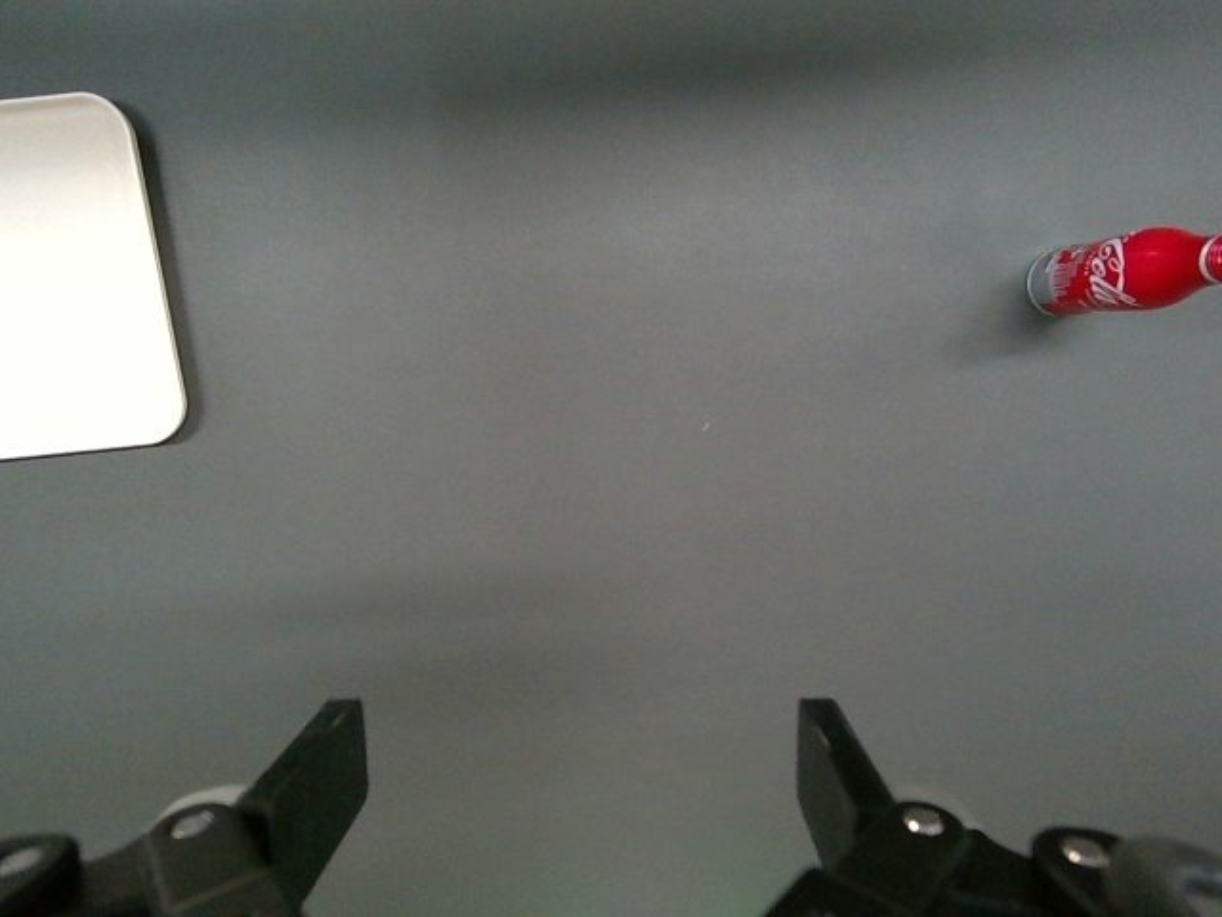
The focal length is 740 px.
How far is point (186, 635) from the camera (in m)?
0.618
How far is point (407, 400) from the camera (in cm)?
58.6
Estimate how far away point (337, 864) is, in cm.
65.1
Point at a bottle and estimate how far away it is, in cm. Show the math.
Position in the image: (1152, 268)
Endpoints: (1122, 235), (1127, 310)
Apparent size = √((1127 - 1122)² + (310 - 235)²) = 75 px
Actual size ≈ 4.9 cm
Distance = focal length · actual size / apparent size = 740 · 4.9 / 75 = 48.3 cm
